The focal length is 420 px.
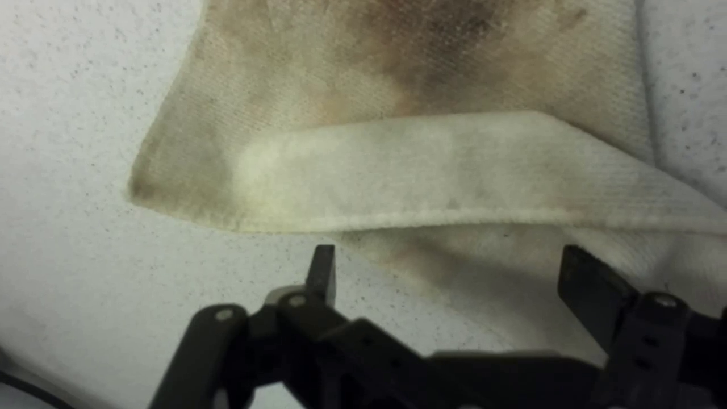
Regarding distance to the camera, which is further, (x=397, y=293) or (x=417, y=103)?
(x=397, y=293)

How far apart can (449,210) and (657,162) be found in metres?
0.073

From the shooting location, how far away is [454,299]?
0.204 meters

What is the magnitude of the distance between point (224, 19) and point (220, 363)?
141mm

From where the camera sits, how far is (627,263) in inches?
5.82

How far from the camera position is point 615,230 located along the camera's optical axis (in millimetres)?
146

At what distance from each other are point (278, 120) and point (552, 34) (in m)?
0.113

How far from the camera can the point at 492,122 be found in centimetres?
15.1

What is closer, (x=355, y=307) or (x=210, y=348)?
(x=210, y=348)

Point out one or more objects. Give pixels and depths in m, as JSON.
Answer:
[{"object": "towel", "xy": [420, 164], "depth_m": 0.157}]

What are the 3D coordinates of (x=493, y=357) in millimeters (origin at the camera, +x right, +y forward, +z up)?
(30, 96, -35)

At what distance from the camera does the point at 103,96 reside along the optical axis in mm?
231

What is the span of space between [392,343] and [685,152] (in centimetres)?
12.3

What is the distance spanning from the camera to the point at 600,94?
0.138 metres

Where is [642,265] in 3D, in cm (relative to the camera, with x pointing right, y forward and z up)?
(9.8, 14.7, -2.1)

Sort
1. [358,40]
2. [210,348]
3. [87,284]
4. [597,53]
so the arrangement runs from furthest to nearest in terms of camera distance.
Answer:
[87,284] > [358,40] > [597,53] > [210,348]

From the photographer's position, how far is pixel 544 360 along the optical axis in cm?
9.4

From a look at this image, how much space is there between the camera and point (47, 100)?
250 millimetres
